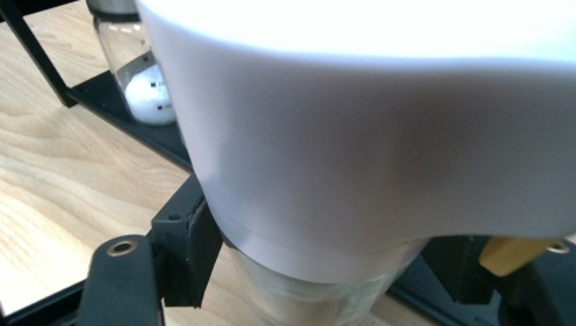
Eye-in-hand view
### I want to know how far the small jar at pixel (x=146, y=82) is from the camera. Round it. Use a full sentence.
In camera coordinates, the small jar at pixel (x=146, y=82) has a depth of 22 centimetres.

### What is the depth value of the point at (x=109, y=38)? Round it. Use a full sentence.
The depth of the point at (x=109, y=38) is 20 centimetres.

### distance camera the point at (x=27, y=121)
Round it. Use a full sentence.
The camera is separated from the point at (x=27, y=121) by 27 centimetres.

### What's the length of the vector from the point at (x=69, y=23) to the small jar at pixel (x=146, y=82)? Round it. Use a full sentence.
Taking depth into account, the point at (x=69, y=23) and the small jar at pixel (x=146, y=82) are 28 centimetres apart.

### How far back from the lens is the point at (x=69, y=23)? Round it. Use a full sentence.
The point at (x=69, y=23) appears at a camera distance of 40 centimetres.

